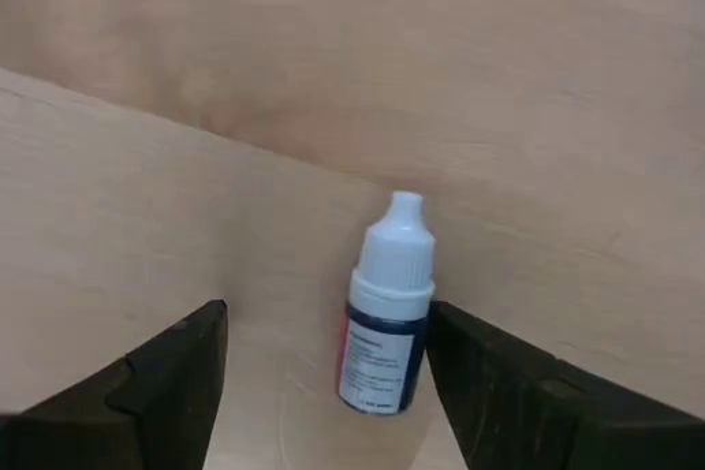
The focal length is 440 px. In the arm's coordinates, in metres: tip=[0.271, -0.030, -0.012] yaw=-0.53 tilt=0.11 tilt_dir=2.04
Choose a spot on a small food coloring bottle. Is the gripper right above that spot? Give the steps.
Small food coloring bottle: pixel (384, 335)
Spot straight below the gripper: (336, 317)
Offset right in the image ~ 0.011 m
Offset up in the image ~ 0.004 m
Image right, in the arm's axes = (cos(yaw), sin(yaw)) = (cos(-0.53), sin(-0.53)) = (0.863, -0.506)
Image up, in the arm's axes = (-sin(yaw), cos(yaw)) = (0.506, 0.863)
Move = offset right * image right + offset up * image up = 0.011 * (0.863, -0.506) + 0.004 * (0.506, 0.863) = (0.012, -0.002) m
Goal = tip + move = (0.271, -0.030) + (0.012, -0.002) = (0.283, -0.032) m
Distance to move = sqrt(0.012**2 + (-0.002)**2) = 0.012 m
Lined up (within 0.02 m)? 0.012 < 0.02, so yes
